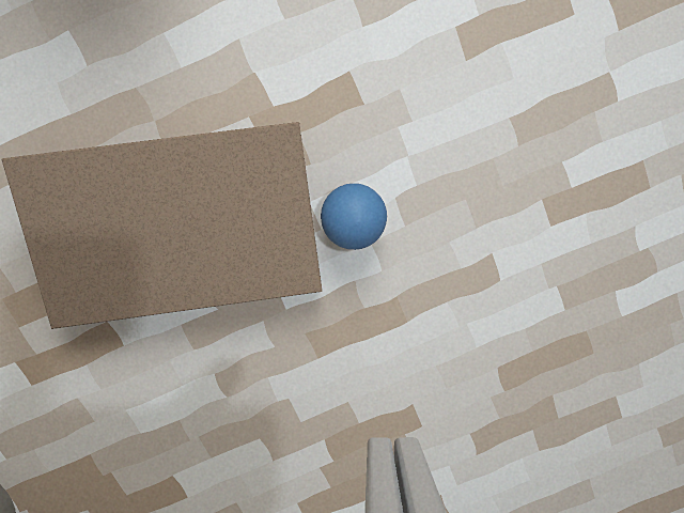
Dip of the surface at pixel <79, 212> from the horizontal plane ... 0°
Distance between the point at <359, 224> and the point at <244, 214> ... 7 centimetres
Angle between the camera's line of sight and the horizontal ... 74°
